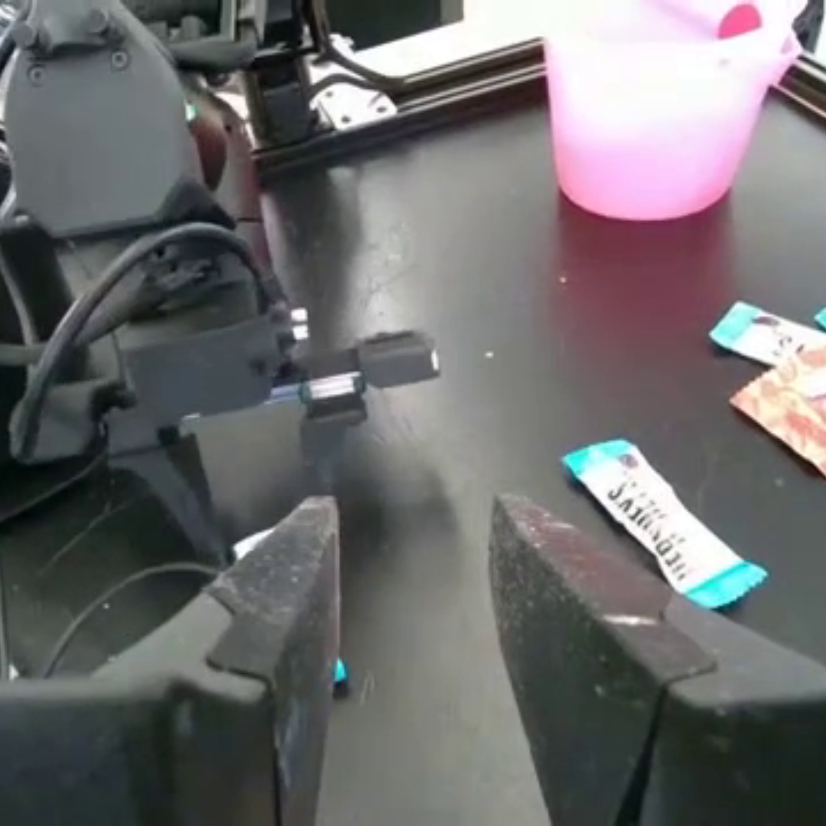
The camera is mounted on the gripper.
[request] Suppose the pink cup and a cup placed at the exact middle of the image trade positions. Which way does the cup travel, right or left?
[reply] Right.
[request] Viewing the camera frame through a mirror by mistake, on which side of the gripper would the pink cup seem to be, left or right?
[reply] Left.
